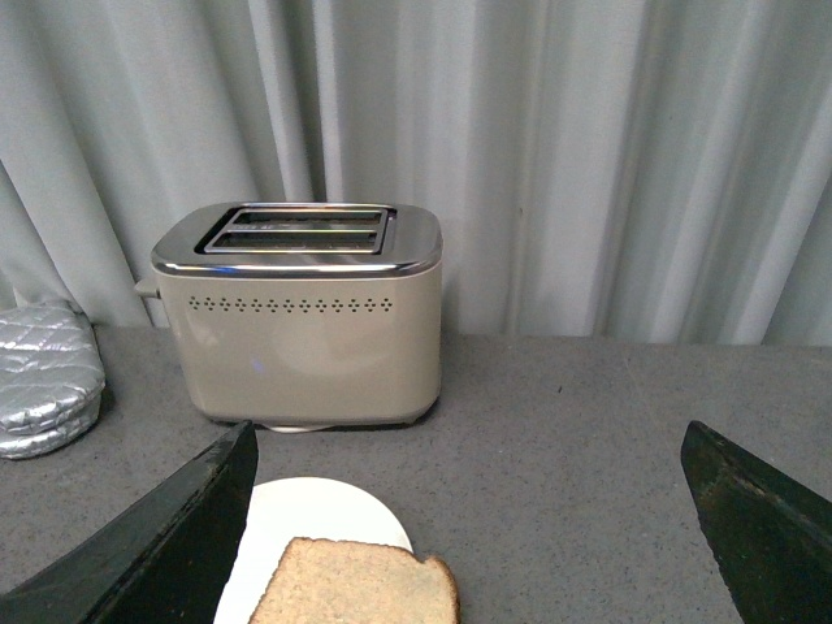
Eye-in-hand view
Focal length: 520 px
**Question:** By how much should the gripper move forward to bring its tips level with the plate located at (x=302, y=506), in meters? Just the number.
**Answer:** 0.214

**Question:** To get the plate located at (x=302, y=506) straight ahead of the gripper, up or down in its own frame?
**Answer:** down

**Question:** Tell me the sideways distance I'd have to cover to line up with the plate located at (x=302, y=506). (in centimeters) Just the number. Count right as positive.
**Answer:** -10.3

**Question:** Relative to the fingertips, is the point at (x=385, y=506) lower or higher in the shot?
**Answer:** lower

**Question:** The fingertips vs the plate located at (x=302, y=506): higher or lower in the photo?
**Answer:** higher

